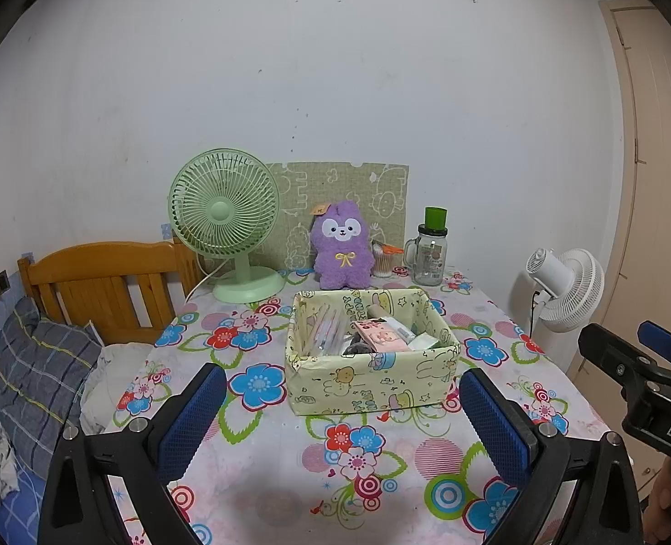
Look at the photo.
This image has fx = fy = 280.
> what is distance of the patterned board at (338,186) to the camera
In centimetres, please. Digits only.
69.6
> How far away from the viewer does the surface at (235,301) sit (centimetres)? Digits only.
58.7
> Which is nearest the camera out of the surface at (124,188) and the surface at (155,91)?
surface at (155,91)
